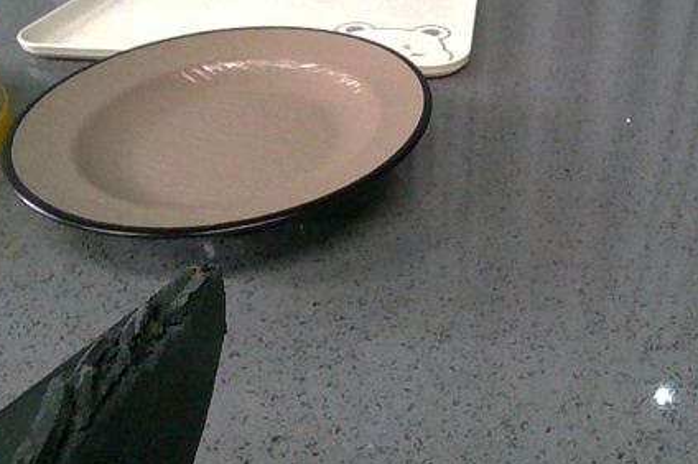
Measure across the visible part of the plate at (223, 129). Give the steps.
Actual size ≈ 21.5 cm
Edge pixels: (4, 153), (430, 110)
Size in pixels = √((430 - 4)² + (153 - 110)²) = 428 px
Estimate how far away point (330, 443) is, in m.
0.240
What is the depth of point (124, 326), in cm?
8.1
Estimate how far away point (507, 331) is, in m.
0.287
